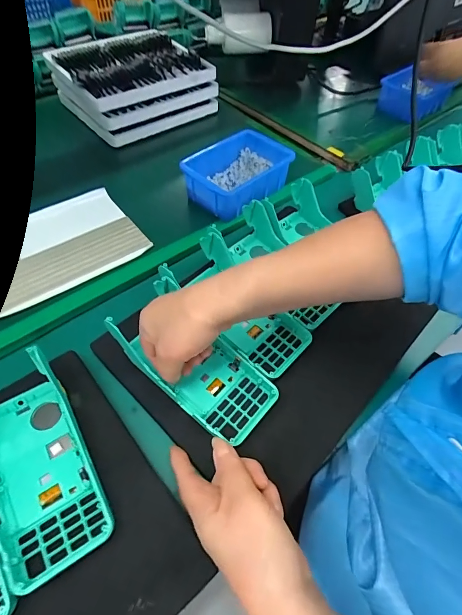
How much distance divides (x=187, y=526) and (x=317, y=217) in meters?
0.395

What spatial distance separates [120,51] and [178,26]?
24.7 cm

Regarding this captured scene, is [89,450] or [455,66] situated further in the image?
[455,66]

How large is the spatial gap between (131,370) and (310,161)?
443 mm

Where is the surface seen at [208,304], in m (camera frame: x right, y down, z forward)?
(-0.018, -0.002, 0.280)

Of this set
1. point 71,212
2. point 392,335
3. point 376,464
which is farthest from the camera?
point 71,212

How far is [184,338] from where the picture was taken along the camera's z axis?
287 millimetres

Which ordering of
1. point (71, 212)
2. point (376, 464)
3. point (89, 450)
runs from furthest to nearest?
point (71, 212)
point (89, 450)
point (376, 464)

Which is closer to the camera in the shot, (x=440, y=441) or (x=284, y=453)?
(x=440, y=441)

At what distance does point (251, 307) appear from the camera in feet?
0.934

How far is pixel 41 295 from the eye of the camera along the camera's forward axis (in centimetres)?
40.7

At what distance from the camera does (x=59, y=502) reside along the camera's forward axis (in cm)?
28.5

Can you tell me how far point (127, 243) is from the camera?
455mm

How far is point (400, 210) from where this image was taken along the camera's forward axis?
269 mm

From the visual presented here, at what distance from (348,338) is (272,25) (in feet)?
2.122

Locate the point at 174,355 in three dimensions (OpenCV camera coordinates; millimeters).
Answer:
(-47, 40, 290)

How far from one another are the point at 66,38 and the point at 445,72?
29.37 inches

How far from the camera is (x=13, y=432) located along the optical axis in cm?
31.7

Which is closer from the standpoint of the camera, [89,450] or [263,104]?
[89,450]

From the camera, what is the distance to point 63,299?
40.8 cm

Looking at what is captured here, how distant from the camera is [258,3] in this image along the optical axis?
28.05 inches

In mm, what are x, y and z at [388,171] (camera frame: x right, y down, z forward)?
(242, -209, 537)

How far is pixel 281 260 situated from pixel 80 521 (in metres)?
0.262
